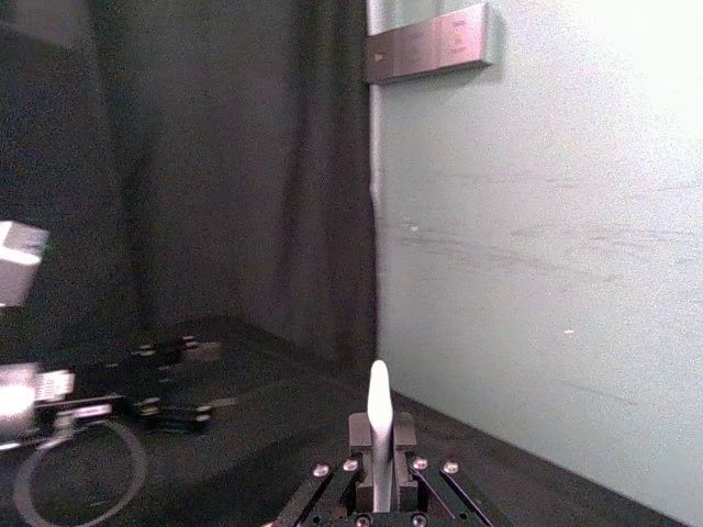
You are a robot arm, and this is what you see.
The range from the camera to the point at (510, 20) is 0.70 m.
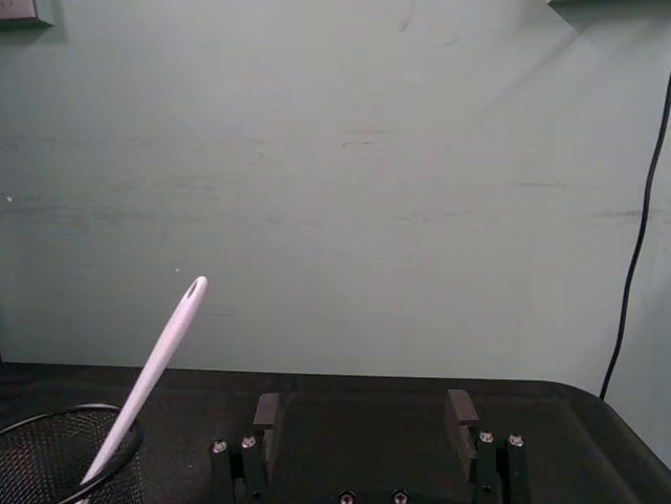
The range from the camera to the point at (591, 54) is 0.64 m.
